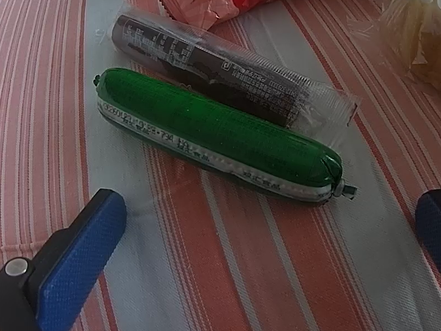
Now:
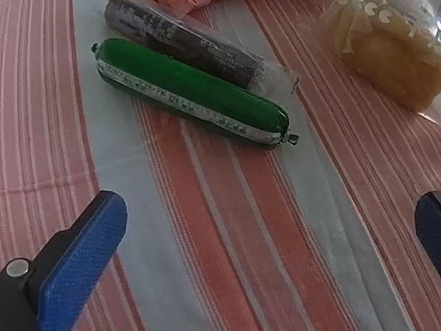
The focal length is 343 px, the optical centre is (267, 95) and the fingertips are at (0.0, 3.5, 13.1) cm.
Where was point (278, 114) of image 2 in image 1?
[325, 160]
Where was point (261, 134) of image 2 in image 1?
[302, 190]
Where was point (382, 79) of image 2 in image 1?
out of view
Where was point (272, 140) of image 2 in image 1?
[318, 196]
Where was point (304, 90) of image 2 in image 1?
[365, 118]
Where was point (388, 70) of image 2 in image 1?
out of view
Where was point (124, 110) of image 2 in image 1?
[132, 157]
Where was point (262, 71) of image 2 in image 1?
[306, 98]
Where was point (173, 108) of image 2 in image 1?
[185, 156]
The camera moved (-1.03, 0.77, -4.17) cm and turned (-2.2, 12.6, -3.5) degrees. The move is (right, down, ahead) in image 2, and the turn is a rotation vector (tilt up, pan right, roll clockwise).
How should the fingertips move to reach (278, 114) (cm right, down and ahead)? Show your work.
In image 1: (325, 160)
Lens distortion: small
Without the rotation = (325, 160) rotated by (2.2, -12.6, 3.5) degrees = (245, 147)
Shift in x = 245 − 278 = -33 px
Pixels from centre = 245 − 267 = -22 px
Depth = (focal length × move right − pixels from centre × move ahead) / shift = (343 × (-1.03) − (-22) × (-4.17)) / (-33) = (-353.29 − 91.74) / (-33) = -445.03 / (-33) = 13.5 cm
Right of the camera = (x − centre x) × depth / focal length = (278 − 267) × 13.5 / 343 = 0.4 cm
Down from the camera = (y − centre y) × depth / focal length = (114 − 95) × 13.5 / 343 = 0.7 cm
From the fingertips = (right, down, depth) − fingertips = (0.4, 0.7, 13.5) − (0.0, 3.5, 13.1) = (0.4, -2.8, 0.4) cm
Between the fingers? no
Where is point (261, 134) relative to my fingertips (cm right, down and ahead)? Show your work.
In image 1: (302, 190)
Lens distortion: small
Without the rotation = (302, 190) rotated by (2.2, -12.6, 3.5) degrees = (221, 176)
Shift in y = 176 − 134 = 42 px
Pixels from centre = 176 − 95 = 81 px
Depth = (focal length × move down − pixels from centre × move ahead) / shift = (343 × 0.77 − 81 × (-4.17)) / 42 = (264.11 − (-337.77)) / 42 = 601.88 / 42 = 14.3 cm
Right of the camera = (x − centre x) × depth / focal length = (261 − 267) × 14.3 / 343 = -0.3 cm
Down from the camera = (y − centre y) × depth / focal length = (134 − 95) × 14.3 / 343 = 1.6 cm
From the fingertips = (right, down, depth) − fingertips = (-0.3, 1.6, 14.3) − (0.0, 3.5, 13.1) = (-0.3, -1.9, 1.2) cm
Between the fingers? no
